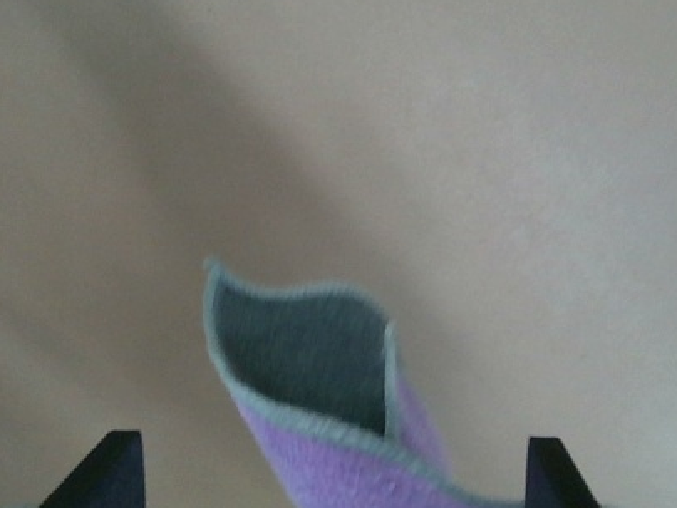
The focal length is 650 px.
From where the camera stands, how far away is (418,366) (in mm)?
599

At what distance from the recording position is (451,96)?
1.672 ft

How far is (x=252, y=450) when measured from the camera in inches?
24.43

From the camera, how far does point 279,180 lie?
527 mm

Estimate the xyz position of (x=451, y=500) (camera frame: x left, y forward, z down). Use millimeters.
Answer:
(-26, 147, 55)

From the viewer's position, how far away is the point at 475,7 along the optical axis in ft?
1.591

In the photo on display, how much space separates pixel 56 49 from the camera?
478 millimetres

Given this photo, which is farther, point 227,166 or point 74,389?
point 74,389

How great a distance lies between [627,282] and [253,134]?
36.0 centimetres

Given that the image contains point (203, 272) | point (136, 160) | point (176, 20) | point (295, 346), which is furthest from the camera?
point (203, 272)

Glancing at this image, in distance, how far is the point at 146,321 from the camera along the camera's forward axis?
56.4 centimetres

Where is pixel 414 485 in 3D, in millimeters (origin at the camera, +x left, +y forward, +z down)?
(-17, 147, 52)

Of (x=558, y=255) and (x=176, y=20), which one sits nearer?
(x=176, y=20)

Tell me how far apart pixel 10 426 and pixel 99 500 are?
52.9 centimetres

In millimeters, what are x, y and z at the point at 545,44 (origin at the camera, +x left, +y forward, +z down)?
(-164, 498, -166)

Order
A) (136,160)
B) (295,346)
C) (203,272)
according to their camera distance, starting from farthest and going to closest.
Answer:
(203,272) → (136,160) → (295,346)

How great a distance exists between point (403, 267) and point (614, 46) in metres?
0.250

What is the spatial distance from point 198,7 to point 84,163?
0.149 meters

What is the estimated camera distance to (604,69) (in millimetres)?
508

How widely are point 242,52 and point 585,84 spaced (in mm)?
275

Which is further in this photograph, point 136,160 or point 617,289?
point 617,289

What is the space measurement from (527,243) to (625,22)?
0.198 m

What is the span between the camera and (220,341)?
19.8 cm
